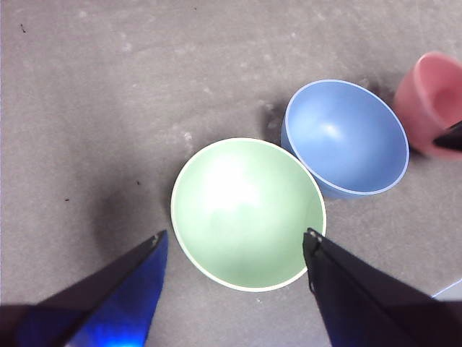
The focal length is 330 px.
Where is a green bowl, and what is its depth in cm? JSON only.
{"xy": [246, 200], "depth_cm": 37.8}
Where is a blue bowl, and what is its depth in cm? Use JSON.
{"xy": [342, 131], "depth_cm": 44.5}
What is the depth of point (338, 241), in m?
0.397
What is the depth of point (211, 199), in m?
0.369
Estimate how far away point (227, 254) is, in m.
0.339
